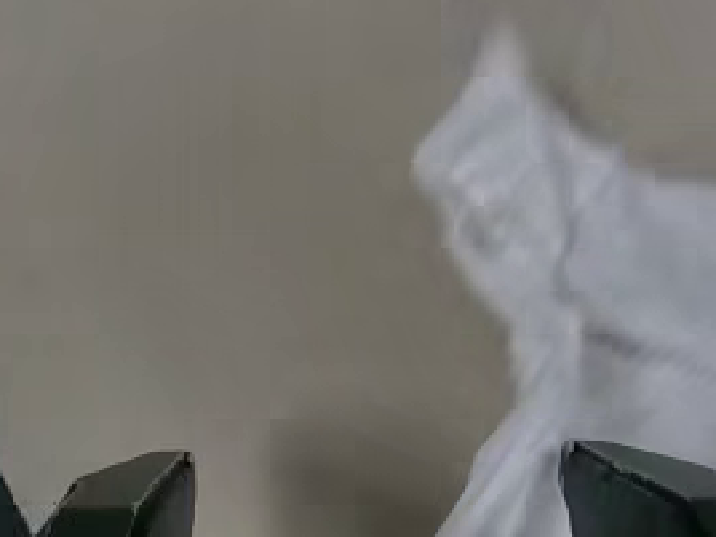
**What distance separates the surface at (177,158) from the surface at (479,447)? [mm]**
51 millimeters

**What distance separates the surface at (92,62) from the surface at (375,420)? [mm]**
59 millimeters

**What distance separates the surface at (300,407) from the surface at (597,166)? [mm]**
43 millimeters

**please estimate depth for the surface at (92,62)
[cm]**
13.6 centimeters

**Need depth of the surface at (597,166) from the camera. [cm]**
12.1 centimeters

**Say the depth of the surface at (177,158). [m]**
0.132 meters

